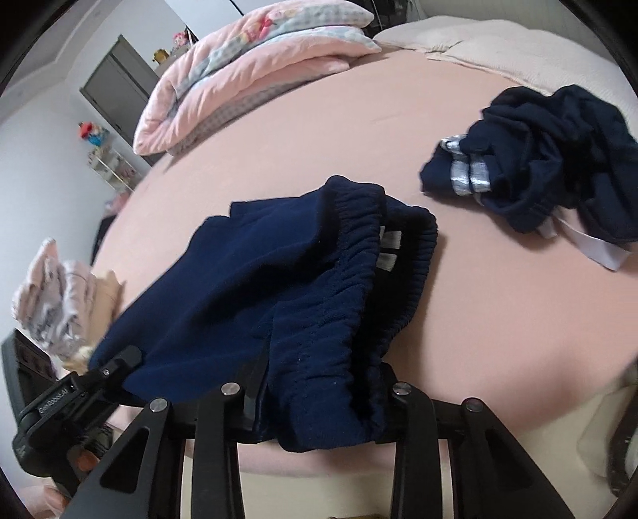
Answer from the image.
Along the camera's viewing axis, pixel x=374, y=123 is 264 millimetres out.
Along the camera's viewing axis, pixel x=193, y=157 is 650 millimetres out.
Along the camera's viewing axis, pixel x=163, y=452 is 43 millimetres out.
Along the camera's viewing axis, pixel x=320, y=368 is 81 millimetres out.
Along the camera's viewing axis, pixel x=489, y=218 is 134 millimetres out.
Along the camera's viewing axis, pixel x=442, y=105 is 229 millimetres out.
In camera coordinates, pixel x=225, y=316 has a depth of 148 millimetres.
